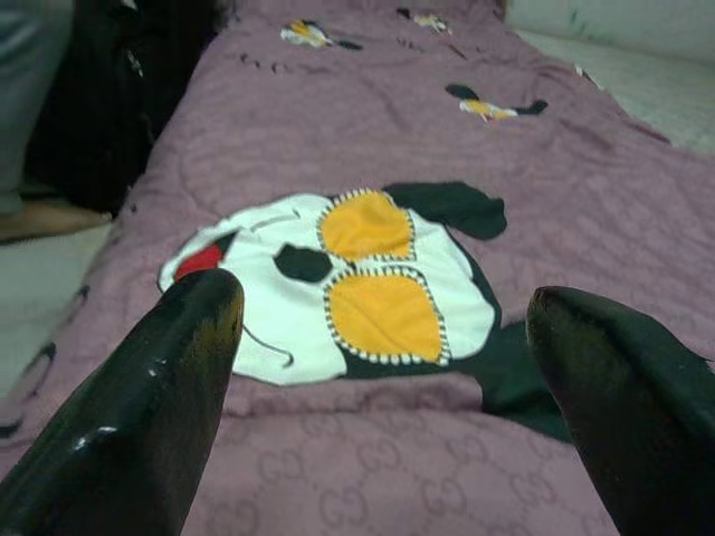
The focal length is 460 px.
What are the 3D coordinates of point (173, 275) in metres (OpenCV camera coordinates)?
(-0.110, 0.004, 0.267)

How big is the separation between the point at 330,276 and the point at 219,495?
0.470 feet

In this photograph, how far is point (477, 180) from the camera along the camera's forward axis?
0.423 meters

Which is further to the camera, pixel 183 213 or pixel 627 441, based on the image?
pixel 183 213

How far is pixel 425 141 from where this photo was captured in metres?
0.484

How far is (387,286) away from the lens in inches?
10.93

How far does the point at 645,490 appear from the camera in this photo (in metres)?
0.065

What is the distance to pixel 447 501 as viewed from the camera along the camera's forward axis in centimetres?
16.2

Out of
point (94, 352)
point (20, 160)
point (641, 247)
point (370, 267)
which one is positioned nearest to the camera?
point (94, 352)

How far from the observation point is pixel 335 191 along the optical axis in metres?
0.366

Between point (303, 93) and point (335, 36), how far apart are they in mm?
291

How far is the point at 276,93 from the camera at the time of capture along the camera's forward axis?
1.748 ft

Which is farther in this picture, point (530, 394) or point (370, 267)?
point (370, 267)

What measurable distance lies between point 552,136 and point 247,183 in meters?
0.389

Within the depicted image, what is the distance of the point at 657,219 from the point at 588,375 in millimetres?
410

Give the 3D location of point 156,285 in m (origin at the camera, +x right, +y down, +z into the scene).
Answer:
(-0.117, 0.009, 0.260)

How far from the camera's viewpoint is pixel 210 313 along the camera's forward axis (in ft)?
0.264

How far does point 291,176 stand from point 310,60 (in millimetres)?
353

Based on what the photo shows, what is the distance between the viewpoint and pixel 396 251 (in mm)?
307

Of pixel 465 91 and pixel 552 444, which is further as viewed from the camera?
pixel 465 91

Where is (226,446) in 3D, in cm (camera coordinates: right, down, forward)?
(-5.2, 6.8, 17.5)

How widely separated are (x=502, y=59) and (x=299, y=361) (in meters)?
0.807

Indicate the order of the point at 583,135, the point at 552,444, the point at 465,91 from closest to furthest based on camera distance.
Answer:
the point at 552,444 < the point at 583,135 < the point at 465,91
